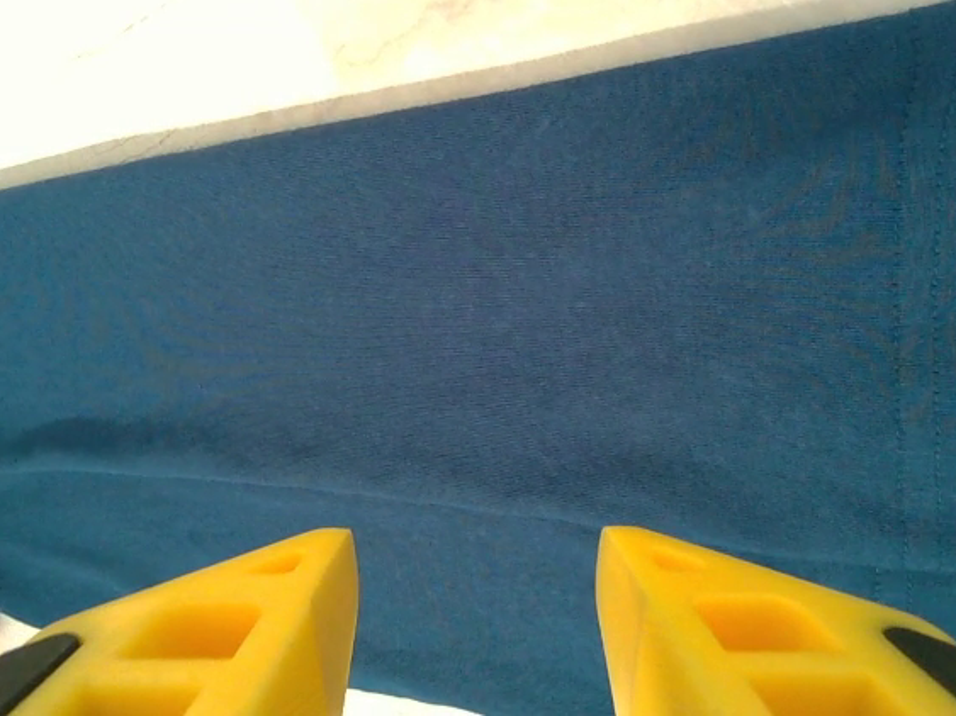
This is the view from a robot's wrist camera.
my fingertips and the cloth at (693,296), less than 1in apart? Return JSON. Answer: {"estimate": false}
